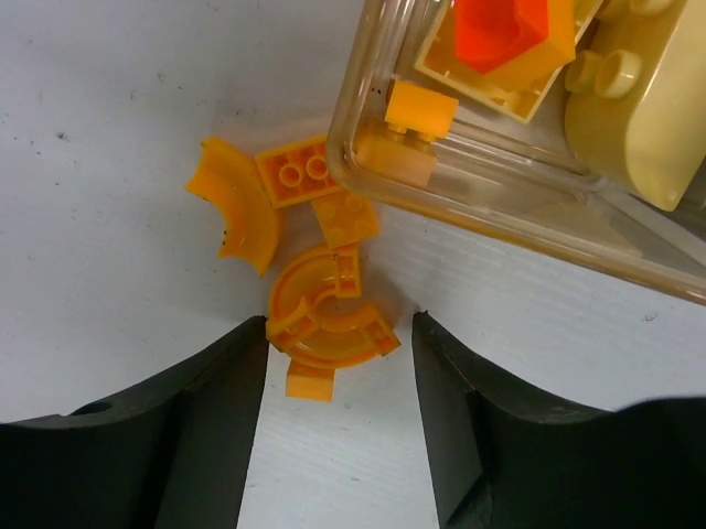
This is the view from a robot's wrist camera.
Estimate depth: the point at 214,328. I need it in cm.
Approximately 15.8 centimetres.
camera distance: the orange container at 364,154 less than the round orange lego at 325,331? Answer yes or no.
Yes.
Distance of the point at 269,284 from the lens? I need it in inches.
5.9 inches.
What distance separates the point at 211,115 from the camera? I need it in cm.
The depth is 12.6 centimetres.
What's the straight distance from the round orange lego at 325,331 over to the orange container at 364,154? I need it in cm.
Around 8.6 centimetres, point to point.
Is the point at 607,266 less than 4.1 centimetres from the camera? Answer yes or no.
No.
